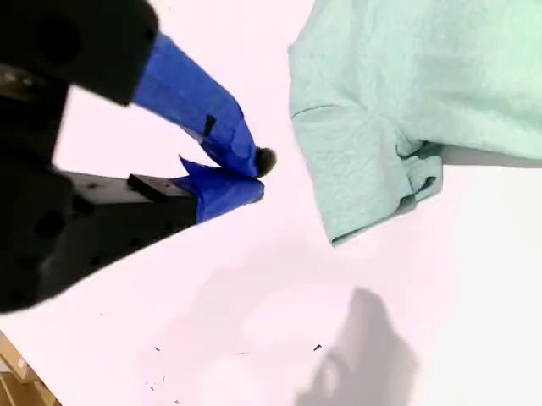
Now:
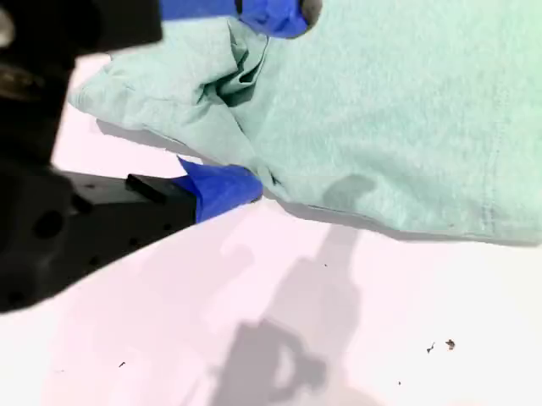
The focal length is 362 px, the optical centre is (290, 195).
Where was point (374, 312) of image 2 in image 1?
out of view
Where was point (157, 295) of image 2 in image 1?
[358, 271]
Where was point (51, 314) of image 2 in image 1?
[221, 292]
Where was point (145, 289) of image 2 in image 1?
[339, 264]
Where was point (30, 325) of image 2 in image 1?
[198, 303]
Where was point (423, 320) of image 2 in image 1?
out of view
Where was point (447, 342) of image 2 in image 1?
out of view
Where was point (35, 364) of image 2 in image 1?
[211, 344]
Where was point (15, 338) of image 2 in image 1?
[182, 317]
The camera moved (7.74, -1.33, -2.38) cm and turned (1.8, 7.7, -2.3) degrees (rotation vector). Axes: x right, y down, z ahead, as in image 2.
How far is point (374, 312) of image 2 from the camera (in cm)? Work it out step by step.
Same point in image 1: out of view, so can't triangulate
Depth by eye ≈ 13.7 cm
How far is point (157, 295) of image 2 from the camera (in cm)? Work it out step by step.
Same point in image 1: (358, 271)
Lens distortion: too large to triangulate
Depth by eye ≈ 19.5 cm
